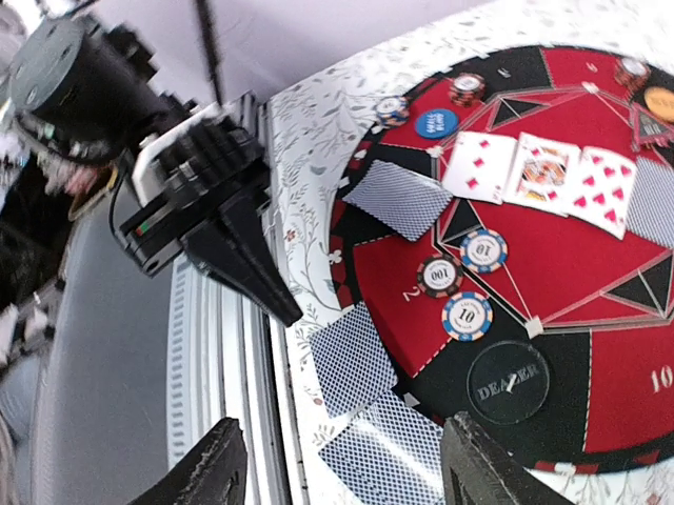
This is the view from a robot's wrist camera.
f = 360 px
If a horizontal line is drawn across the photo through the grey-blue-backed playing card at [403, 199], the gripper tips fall below it.
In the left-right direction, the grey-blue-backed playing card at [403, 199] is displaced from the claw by 2.5 inches to the right.
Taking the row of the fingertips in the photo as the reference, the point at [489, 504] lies below it.
